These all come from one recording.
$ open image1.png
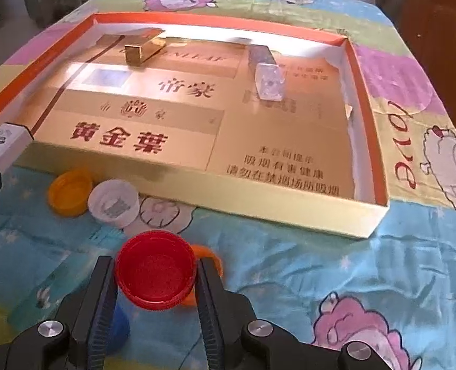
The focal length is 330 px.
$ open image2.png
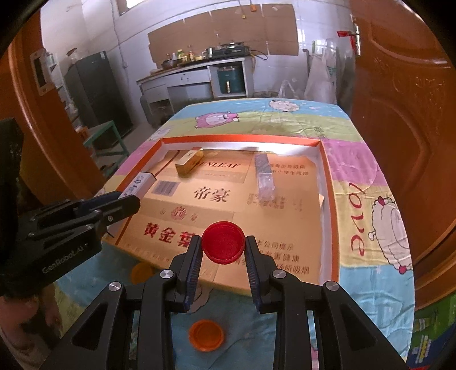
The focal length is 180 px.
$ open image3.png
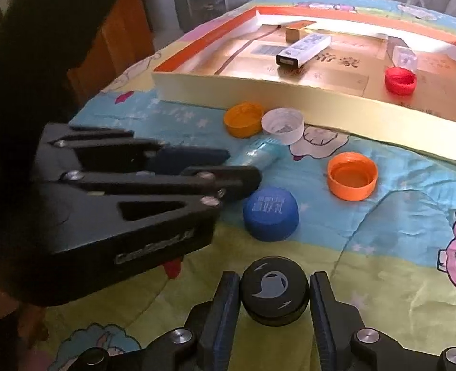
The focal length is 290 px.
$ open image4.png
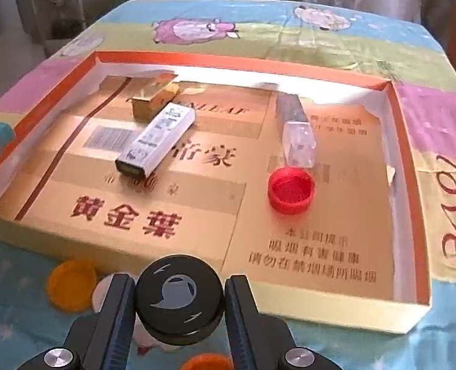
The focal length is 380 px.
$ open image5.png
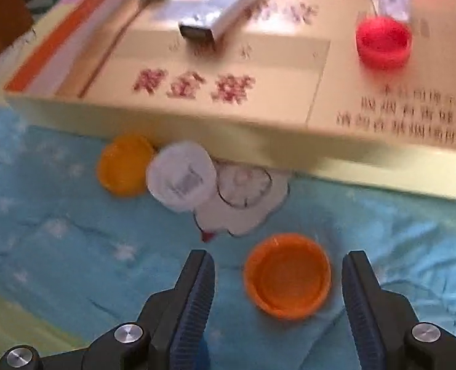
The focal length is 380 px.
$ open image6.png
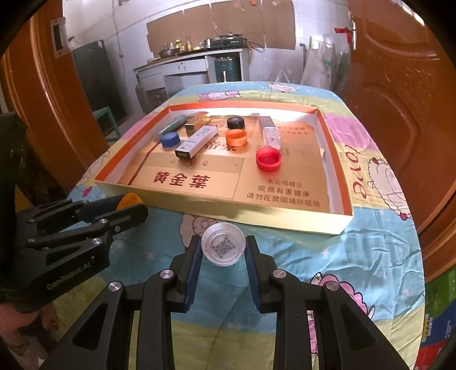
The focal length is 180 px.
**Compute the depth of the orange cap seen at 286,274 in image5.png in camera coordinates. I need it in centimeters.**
14

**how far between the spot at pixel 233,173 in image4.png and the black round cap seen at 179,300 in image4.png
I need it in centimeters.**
16

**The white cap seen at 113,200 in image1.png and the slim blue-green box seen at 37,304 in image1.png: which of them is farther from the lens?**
white cap

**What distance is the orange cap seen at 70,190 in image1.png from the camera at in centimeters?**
19

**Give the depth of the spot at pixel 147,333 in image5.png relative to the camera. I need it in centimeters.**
8

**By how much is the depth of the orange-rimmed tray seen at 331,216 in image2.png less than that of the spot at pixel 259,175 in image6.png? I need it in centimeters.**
4

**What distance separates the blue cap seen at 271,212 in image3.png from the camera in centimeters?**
15

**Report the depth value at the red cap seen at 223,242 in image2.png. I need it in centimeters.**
12

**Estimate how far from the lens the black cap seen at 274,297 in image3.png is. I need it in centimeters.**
11

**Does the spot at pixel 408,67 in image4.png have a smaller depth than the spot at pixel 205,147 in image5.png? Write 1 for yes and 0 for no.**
0

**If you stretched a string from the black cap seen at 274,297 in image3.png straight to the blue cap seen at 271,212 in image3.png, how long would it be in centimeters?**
5

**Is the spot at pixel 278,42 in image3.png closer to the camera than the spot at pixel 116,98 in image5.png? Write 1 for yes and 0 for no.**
0

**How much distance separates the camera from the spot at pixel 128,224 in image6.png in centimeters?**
13

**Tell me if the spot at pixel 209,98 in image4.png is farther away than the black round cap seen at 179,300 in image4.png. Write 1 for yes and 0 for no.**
1

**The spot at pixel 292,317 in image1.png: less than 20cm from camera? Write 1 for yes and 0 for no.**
1

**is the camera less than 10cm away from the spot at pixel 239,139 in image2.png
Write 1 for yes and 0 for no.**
0

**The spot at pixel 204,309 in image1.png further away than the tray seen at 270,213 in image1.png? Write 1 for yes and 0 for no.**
0

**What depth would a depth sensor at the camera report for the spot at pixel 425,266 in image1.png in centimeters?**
18

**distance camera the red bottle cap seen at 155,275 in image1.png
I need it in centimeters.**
11

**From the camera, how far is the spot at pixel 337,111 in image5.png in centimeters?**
18

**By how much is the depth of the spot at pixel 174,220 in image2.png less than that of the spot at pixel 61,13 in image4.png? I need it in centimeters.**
160

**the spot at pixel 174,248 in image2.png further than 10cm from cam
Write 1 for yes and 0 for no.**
1

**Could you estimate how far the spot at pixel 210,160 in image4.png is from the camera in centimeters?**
27

